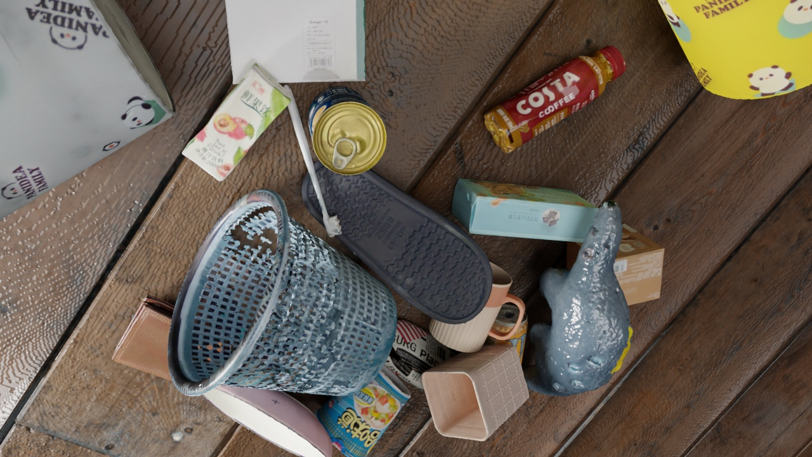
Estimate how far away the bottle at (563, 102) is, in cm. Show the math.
Opposite edges: (491, 137), (622, 55)
Physical size ≈ 18.8 cm
Size in pixels = sqrt((622 - 491)^2 + (137 - 55)^2) = 155 px
Focal length ≈ 580 px
Depth = focal length * physical size / size in pixels = 580 * 18.8 / 155 = 70.3 cm
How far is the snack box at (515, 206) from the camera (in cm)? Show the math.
Opposite edges: (451, 204), (593, 220)
Physical size ≈ 18.3 cm
Size in pixels = sqrt((593 - 451)^2 + (220 - 204)^2) = 143 px
Depth = focal length * physical size / size in pixels = 580 * 18.3 / 143 = 74.2 cm
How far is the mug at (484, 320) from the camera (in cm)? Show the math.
Opposite edges: (440, 342), (509, 275)
Physical size ≈ 12.9 cm
Size in pixels = sqrt((509 - 440)^2 + (342 - 275)^2) = 96 px
Depth = focal length * physical size / size in pixels = 580 * 12.9 / 96 = 77.9 cm
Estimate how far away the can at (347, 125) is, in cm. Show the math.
Opposite edges: (346, 87), (346, 174)
Physical size ≈ 9.6 cm
Size in pixels = 174 - 87 = 87 px
Depth = focal length * physical size / size in pixels = 580 * 9.6 / 87 = 64.0 cm
